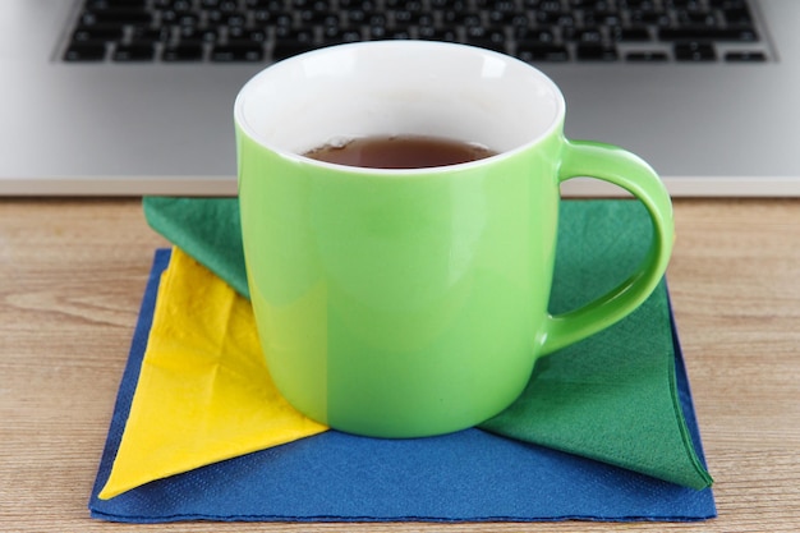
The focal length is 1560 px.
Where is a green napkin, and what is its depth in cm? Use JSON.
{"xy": [569, 381], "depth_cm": 45.0}
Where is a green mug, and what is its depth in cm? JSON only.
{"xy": [418, 237], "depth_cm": 39.5}
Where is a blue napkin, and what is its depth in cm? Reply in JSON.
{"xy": [396, 476], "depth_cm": 41.7}
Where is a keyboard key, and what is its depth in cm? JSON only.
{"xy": [708, 33], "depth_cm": 62.1}
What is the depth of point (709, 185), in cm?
54.2
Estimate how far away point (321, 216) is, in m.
0.396
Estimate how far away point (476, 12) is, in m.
0.647
